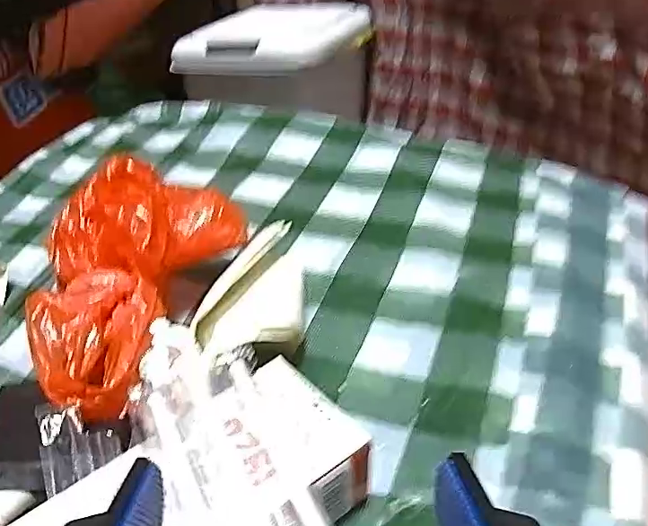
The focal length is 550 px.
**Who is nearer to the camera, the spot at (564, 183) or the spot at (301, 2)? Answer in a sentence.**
Looking at the spot at (564, 183) and the spot at (301, 2), what sits nearer the lens is the spot at (564, 183).

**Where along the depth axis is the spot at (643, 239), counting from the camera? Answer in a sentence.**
As far as I can tell, the spot at (643, 239) is 31.8 centimeters from the camera.

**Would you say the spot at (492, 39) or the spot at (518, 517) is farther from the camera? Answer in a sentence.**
Of the spot at (492, 39) and the spot at (518, 517), the more distant from the viewpoint is the spot at (492, 39).

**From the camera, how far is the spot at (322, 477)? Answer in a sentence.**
The z-distance from the camera to the spot at (322, 477) is 15.5 centimeters.

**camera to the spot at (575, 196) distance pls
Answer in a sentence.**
From the viewpoint of this photo, the spot at (575, 196) is 34.8 centimeters away.

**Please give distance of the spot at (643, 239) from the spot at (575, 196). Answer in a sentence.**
distance from the spot at (643, 239) to the spot at (575, 196) is roughly 5.5 centimeters

